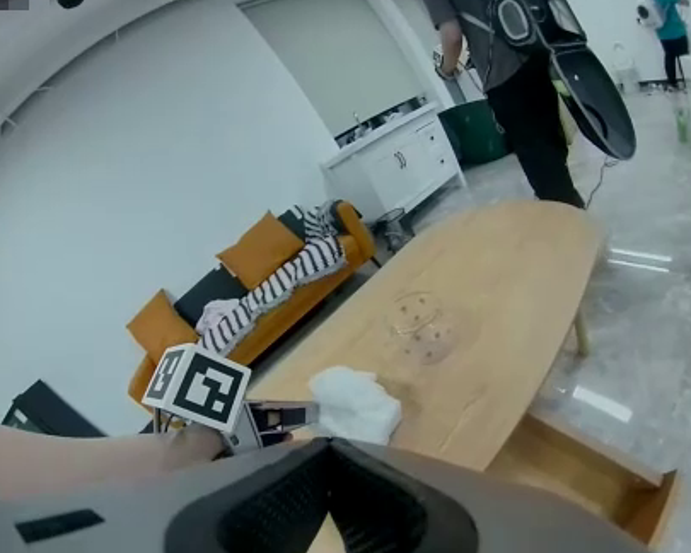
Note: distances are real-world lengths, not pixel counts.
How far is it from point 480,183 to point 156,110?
2.703m

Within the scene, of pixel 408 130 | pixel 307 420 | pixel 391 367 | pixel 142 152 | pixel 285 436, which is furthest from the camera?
pixel 408 130

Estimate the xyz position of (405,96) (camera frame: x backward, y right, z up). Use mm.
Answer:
(-2659, 680, 2053)

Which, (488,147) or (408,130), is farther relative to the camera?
(488,147)

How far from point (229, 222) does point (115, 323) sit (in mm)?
1145

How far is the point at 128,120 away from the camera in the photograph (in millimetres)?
1385

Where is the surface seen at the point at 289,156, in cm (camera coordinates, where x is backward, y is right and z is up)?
(-199.2, -44.2, 97.8)

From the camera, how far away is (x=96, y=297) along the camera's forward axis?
1.390m

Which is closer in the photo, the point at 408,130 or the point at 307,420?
the point at 307,420

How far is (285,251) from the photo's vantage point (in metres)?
1.796

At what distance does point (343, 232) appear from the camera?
160.8 cm

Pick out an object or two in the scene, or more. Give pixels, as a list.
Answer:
- open drawer (587, 470)

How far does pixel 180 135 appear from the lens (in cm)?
158.3

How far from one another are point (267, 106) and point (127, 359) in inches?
88.45

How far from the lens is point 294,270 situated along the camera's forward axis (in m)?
1.523

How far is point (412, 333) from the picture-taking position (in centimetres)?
34.4

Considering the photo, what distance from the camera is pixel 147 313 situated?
4.884ft

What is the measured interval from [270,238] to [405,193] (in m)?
1.074
